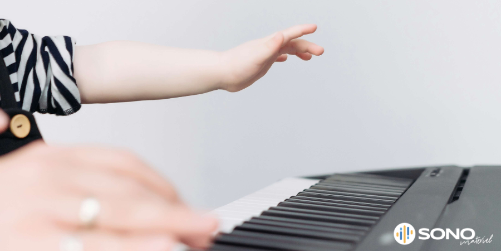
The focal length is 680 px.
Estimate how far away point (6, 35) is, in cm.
66.1
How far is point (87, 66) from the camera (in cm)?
70.2
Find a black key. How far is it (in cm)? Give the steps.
Location: (298, 232)
Opposite edges: (235, 227), (360, 239)
Span in pixels = sqrt((360 - 235)**2 + (239 - 227)**2) = 126 px
Real span ~ 9.0 cm
Depth = focal length * real span / span in pixels = 680 * 9.0 / 126 = 48.6 cm
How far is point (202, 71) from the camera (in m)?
0.713
